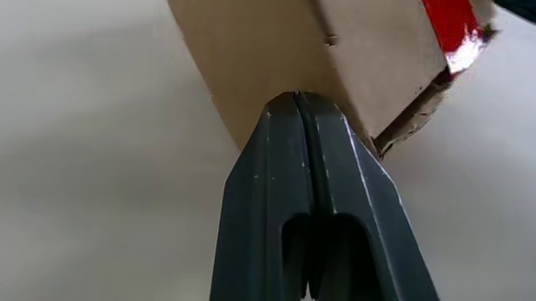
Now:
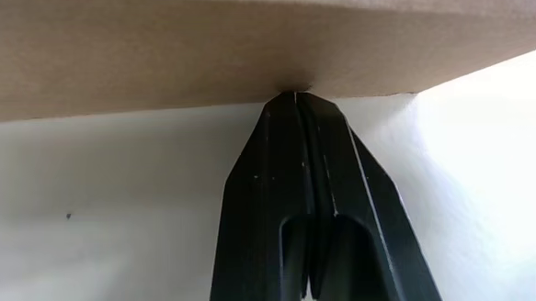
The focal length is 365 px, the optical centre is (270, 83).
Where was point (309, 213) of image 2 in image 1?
on the gripper
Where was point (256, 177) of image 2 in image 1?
on the gripper
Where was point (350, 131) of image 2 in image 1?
on the gripper
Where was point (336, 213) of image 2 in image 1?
on the gripper
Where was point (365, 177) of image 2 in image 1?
on the gripper
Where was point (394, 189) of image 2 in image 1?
on the gripper
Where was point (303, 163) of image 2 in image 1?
on the gripper
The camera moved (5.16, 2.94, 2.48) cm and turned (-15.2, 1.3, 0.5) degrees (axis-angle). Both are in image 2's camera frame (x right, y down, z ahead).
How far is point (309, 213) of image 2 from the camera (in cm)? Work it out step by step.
Same point in image 1: it moves with the camera, so can't triangulate
Depth ≈ 5.6 cm
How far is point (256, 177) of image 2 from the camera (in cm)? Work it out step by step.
Same point in image 1: it moves with the camera, so can't triangulate
Depth ≈ 6.2 cm
